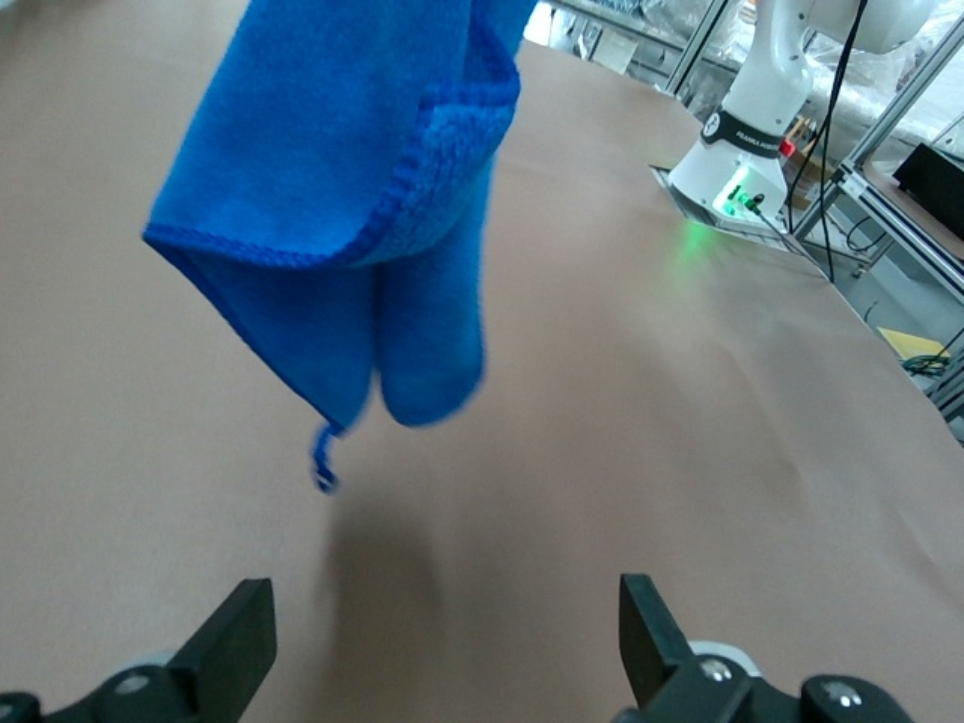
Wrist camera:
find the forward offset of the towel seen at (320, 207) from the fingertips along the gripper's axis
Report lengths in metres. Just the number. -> 0.028
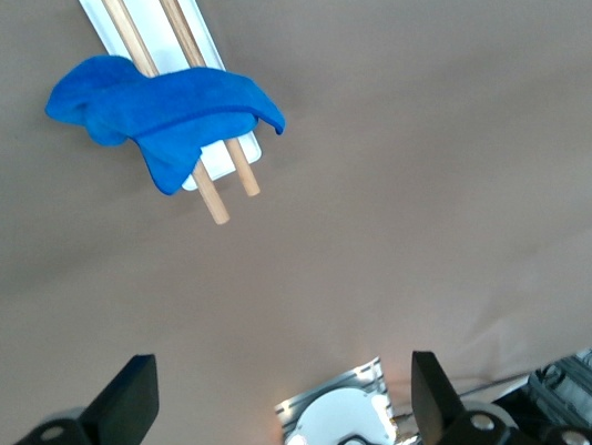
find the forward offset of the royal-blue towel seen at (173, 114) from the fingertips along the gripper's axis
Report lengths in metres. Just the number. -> 0.190
